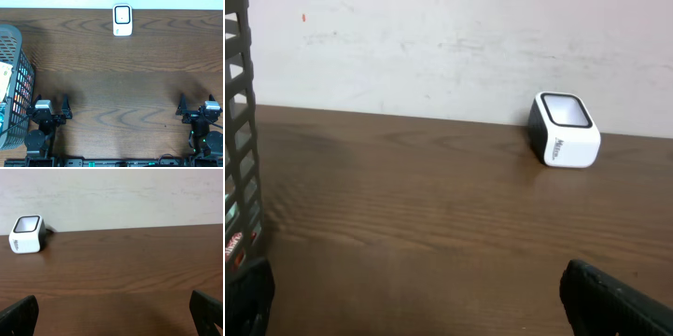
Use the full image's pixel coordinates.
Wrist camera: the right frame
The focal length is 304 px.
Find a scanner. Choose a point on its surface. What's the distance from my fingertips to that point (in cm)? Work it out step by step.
Where the fingertips would meet: pixel (412, 275), depth ≈ 9.5 cm
Scanner: pixel (566, 130), depth ≈ 45.3 cm
Ahead = object depth − fingertip depth = 45.3 − 9.5 = 35.8 cm
Right of the fingertips ≈ 22.6 cm
Down from the fingertips ≈ -9.1 cm
Total distance = √(ahead² + right² + down²) = √(35.8² + 22.6² + (-9.1)²) = 43.3 cm
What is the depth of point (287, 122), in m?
0.542
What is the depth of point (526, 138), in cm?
56.2
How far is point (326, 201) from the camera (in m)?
0.370
